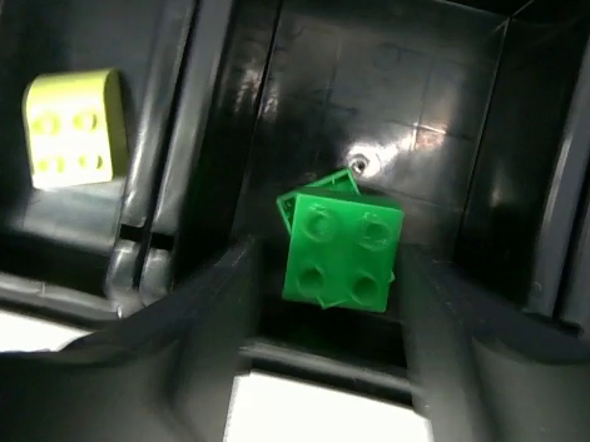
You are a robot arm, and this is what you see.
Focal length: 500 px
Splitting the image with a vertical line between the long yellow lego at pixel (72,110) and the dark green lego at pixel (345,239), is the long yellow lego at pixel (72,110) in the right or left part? left
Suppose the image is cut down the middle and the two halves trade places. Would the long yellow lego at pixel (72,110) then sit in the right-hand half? yes
